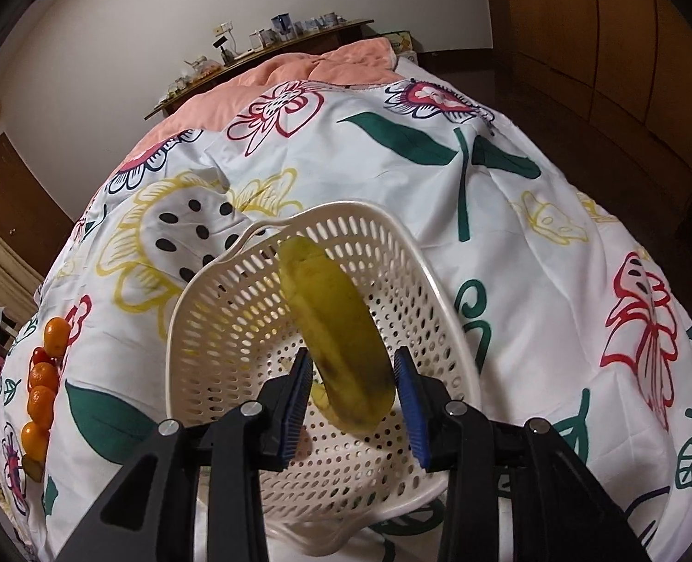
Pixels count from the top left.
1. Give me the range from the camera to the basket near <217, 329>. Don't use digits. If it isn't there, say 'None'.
Nineteen centimetres.
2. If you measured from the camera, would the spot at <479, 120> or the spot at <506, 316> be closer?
The spot at <506, 316>.
